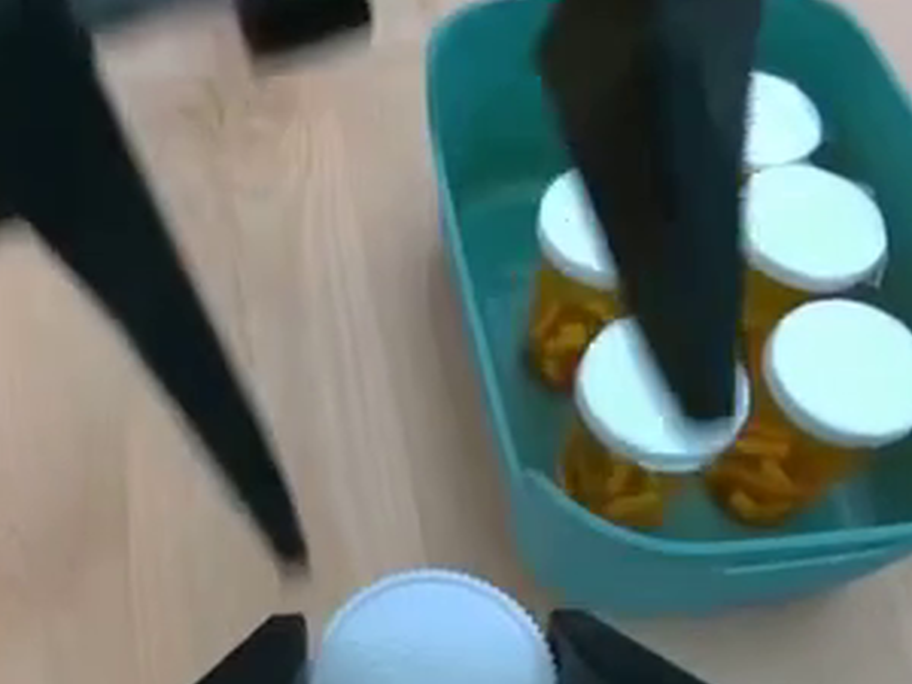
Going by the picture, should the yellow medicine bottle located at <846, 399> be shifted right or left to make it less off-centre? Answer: left
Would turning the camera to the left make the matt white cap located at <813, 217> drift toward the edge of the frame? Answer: yes
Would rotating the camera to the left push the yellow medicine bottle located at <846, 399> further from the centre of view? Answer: yes
